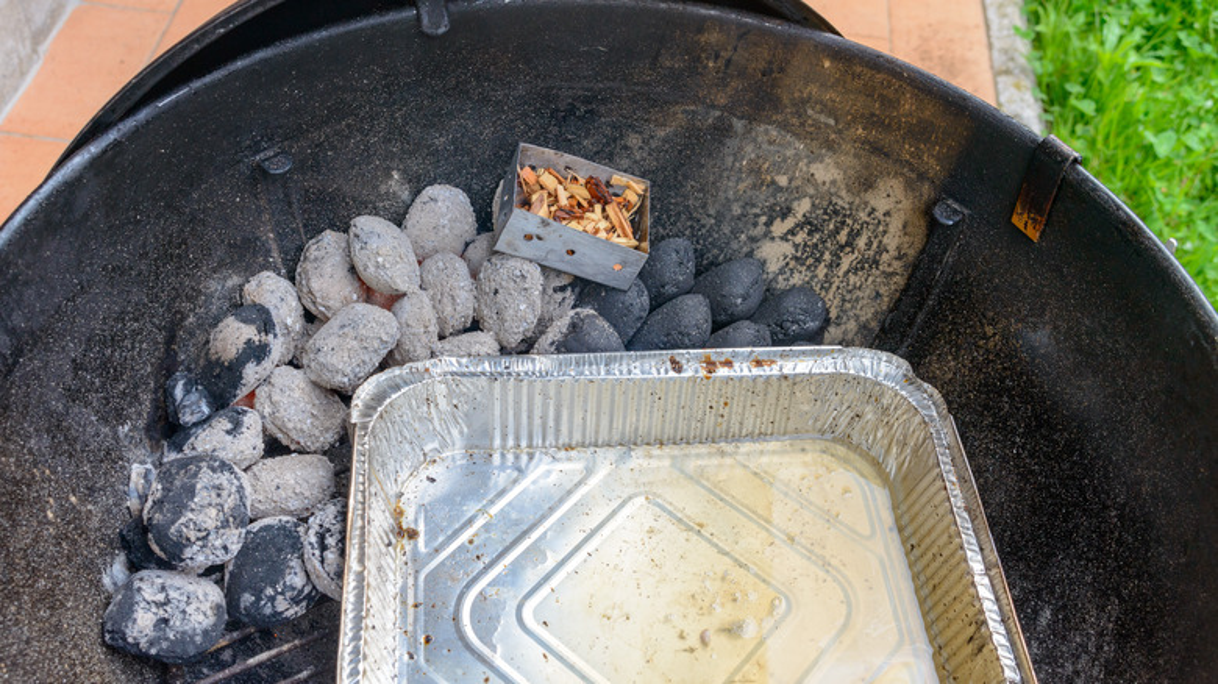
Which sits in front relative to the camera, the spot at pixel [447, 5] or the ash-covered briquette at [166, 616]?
the ash-covered briquette at [166, 616]

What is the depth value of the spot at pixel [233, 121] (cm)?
~62.8 cm

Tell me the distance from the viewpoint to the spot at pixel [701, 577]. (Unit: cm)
~63.3 cm

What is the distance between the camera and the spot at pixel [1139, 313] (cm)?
~58.9 cm

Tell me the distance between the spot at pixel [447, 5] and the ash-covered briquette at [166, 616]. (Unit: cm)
~36.4 cm

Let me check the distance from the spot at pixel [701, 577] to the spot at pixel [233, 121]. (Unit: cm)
~35.6 cm

